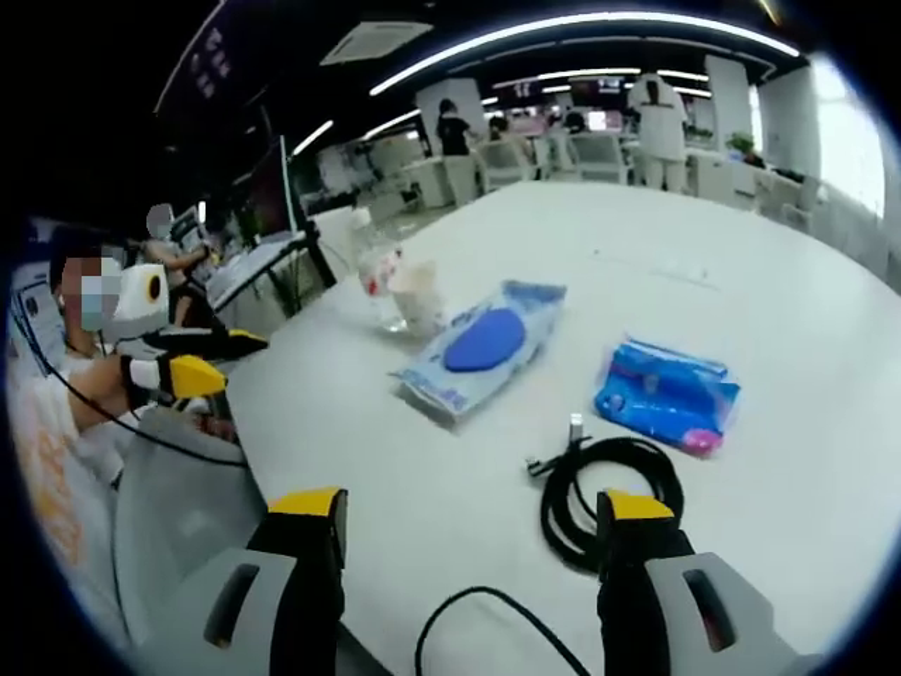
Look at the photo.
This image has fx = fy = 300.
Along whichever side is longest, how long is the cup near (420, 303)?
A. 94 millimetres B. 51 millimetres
A.
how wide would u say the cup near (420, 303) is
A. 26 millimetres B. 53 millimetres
B.
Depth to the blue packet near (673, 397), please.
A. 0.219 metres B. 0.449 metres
A.
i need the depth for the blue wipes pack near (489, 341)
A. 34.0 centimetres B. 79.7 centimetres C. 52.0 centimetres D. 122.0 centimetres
A.
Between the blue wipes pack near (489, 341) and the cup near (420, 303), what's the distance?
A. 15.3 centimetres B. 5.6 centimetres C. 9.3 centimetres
C.
